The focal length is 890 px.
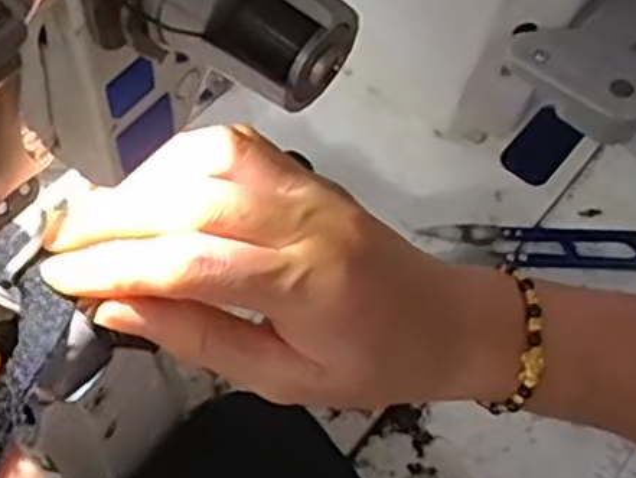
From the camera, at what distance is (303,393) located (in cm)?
26.9

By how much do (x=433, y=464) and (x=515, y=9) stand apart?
0.697ft

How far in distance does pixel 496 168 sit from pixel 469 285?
0.633 feet

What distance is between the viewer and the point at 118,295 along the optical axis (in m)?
0.240

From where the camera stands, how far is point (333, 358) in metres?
0.261

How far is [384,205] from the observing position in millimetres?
468

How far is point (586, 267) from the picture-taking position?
0.449 metres

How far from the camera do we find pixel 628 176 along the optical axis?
18.97 inches

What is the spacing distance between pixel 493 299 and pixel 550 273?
156 millimetres

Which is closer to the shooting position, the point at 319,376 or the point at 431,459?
the point at 319,376

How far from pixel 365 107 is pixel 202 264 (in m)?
0.277

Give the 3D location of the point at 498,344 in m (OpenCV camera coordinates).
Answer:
(0.060, 0.035, 0.301)

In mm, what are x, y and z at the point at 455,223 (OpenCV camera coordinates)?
(71, -8, 467)

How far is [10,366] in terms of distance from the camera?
23.7 cm

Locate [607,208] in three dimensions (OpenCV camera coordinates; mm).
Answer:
(151, -16, 470)

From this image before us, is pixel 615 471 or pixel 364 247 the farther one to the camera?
pixel 615 471

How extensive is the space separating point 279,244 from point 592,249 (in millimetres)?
257

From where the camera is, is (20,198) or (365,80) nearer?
(20,198)

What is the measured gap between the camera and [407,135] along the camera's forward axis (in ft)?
1.589

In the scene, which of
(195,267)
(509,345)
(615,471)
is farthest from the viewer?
(615,471)

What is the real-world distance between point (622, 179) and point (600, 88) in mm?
98

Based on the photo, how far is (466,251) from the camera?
18.09 inches

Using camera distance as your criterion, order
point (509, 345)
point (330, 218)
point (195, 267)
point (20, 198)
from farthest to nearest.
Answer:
point (509, 345) → point (330, 218) → point (195, 267) → point (20, 198)
